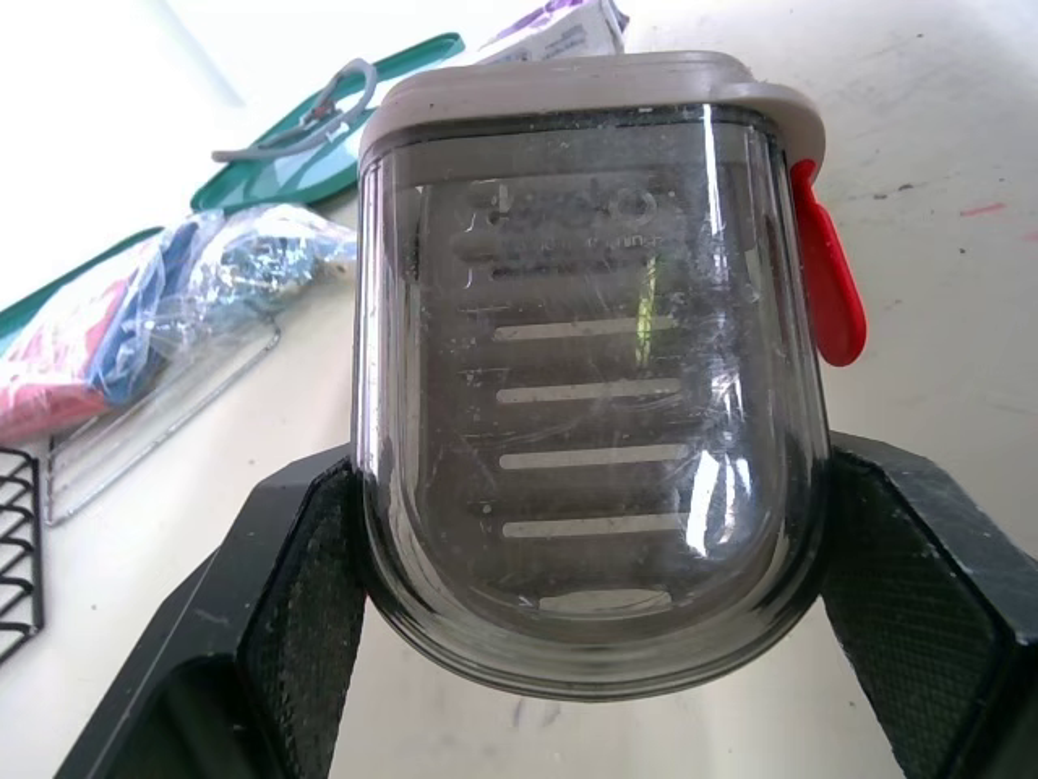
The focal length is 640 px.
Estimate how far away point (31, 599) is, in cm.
32.8
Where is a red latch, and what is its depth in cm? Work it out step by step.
Location: (837, 312)
Endpoints: (802, 161), (849, 363)
Size in the image = √((849 − 802)² + (363 − 161)²) = 207 px
Actual size ≈ 3.3 cm
Distance = focal length × actual size / size in the image = 640 × 3.3 / 207 = 10.2 cm
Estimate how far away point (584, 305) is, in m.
0.088
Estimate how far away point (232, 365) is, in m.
0.382
